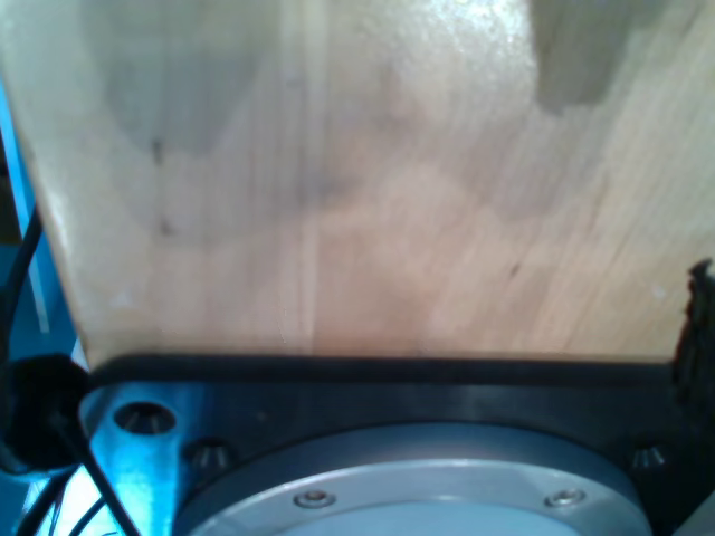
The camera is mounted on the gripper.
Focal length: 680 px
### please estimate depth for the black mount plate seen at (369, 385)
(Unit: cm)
I'd say 13.4 cm.

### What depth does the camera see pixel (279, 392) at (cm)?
It's roughly 13.3 cm from the lens.

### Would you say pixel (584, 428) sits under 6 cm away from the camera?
No

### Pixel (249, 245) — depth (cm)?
It's 11.3 cm away.

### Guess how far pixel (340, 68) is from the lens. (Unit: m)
Roughly 0.092 m from the viewpoint.

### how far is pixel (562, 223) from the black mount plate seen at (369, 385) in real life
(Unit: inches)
roughly 1.9 in

